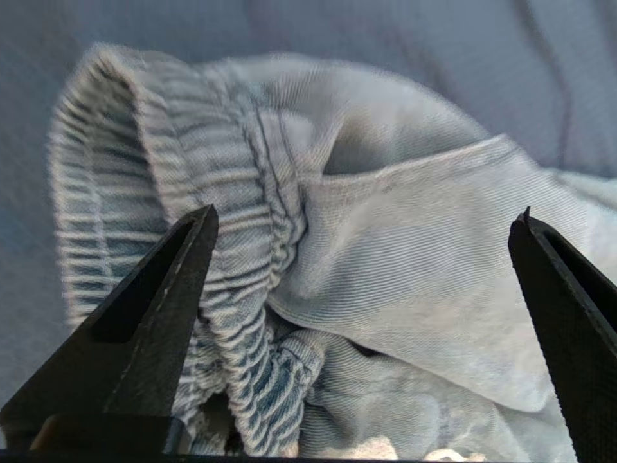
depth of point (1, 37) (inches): 6.6
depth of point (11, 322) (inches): 6.7
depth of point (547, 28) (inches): 12.5
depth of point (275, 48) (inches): 8.3
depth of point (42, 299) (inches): 6.9
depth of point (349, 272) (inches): 7.5
